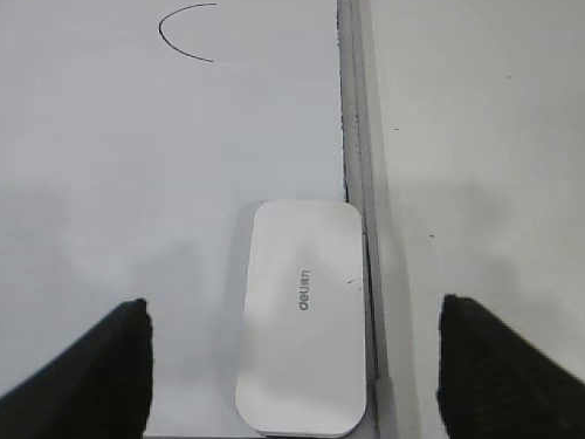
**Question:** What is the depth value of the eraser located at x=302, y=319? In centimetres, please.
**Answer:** 28.1

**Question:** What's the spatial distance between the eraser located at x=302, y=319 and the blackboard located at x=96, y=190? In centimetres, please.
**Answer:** 17.0

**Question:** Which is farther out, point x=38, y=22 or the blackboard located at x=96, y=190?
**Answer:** point x=38, y=22

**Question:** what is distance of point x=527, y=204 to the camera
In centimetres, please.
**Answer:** 37.0

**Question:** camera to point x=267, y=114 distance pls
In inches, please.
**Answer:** 16.0

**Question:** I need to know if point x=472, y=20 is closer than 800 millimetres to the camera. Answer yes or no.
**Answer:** yes

